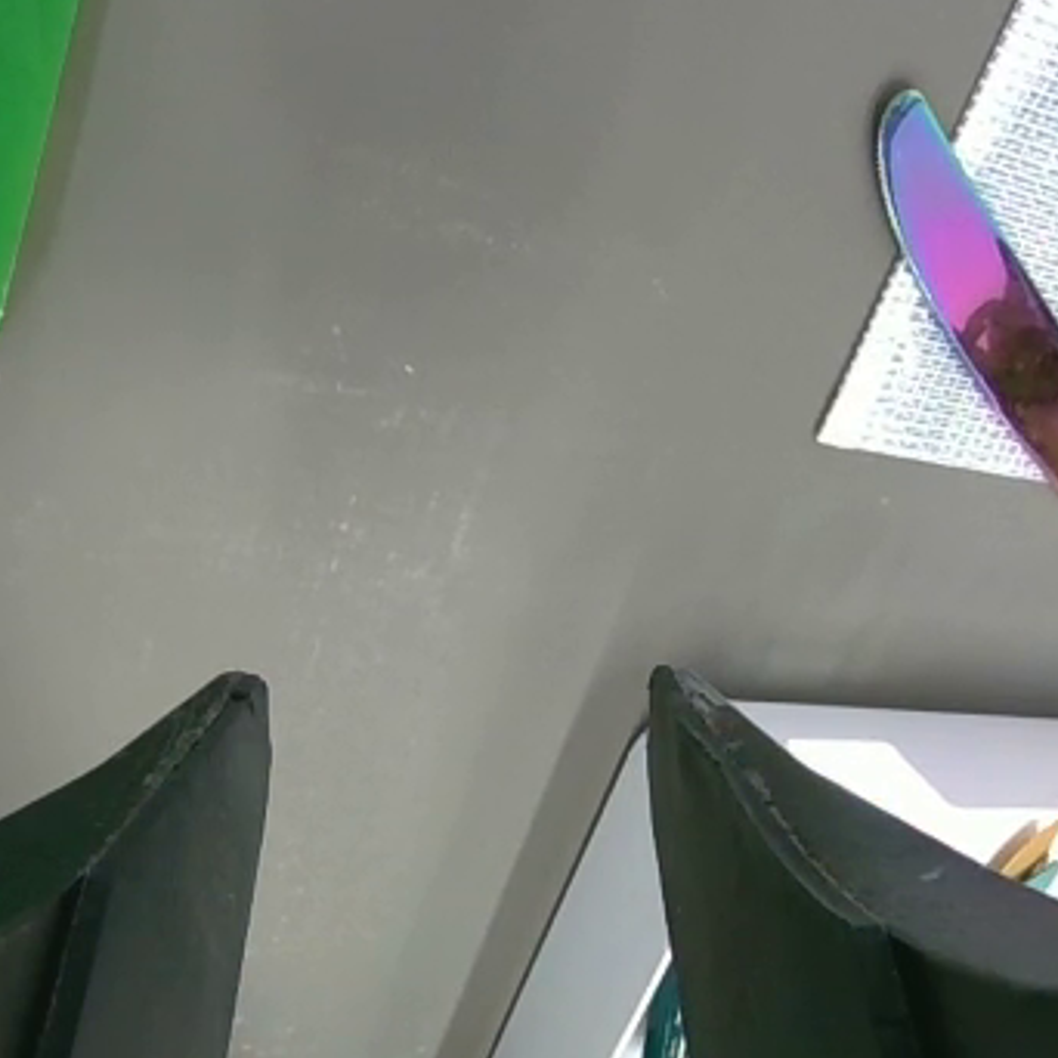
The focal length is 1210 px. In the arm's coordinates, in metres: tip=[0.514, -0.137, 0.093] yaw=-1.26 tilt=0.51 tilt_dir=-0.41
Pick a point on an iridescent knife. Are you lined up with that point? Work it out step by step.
Iridescent knife: at (1019, 354)
Spot straight below the gripper: (317, 475)
Offset right in the picture ≈ 0.142 m
Offset up in the picture ≈ 0.006 m
Picture right, in the arm's axes = (cos(yaw), sin(yaw)) = (cos(-1.26), sin(-1.26)) = (0.306, -0.952)
Picture up, in the arm's axes = (-sin(yaw), cos(yaw)) = (0.952, 0.306)
Move = offset right * picture right + offset up * picture up = 0.142 * (0.306, -0.952) + 0.006 * (0.952, 0.306) = (0.049, -0.133) m
Target = tip + move = (0.514, -0.137) + (0.049, -0.133) = (0.563, -0.270) m
Distance to move = sqrt(0.049^2 + (-0.133)^2) = 0.142 m
Lined up (within 0.02 m)? 0.142 >= 0.02, so no
